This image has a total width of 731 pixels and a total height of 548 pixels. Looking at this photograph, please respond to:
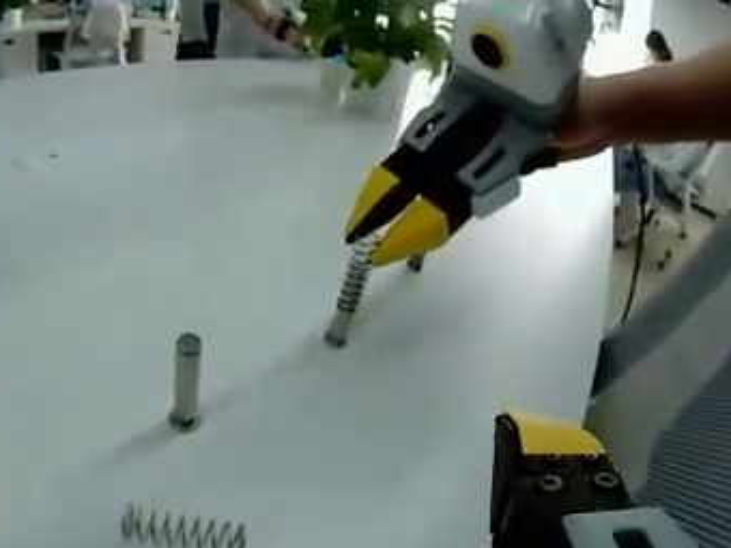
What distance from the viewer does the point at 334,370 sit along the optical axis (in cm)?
27.7

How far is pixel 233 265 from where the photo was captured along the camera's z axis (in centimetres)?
34.7

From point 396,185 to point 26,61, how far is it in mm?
2890

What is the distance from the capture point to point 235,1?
134.0 centimetres

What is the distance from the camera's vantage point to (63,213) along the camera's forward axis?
1.122 feet

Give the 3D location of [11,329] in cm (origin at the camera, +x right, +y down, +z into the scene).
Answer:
(-21.2, 4.3, 21.8)

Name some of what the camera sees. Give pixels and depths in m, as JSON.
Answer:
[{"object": "loose spring", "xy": [185, 531], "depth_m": 0.165}, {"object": "bare metal pin", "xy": [185, 377], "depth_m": 0.193}]

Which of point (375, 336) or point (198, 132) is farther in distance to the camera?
point (198, 132)

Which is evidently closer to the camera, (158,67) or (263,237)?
(263,237)

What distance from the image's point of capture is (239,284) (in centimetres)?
32.6

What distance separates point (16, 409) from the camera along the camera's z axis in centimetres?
17.8

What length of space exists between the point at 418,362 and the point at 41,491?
0.767ft

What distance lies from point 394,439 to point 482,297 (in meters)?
0.18

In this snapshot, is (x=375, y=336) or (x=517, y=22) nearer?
(x=517, y=22)

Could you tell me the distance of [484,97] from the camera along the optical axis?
0.880ft

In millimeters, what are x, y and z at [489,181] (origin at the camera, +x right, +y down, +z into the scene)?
(72, -49, 249)

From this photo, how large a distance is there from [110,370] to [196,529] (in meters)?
0.11

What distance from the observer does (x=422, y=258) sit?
406 mm
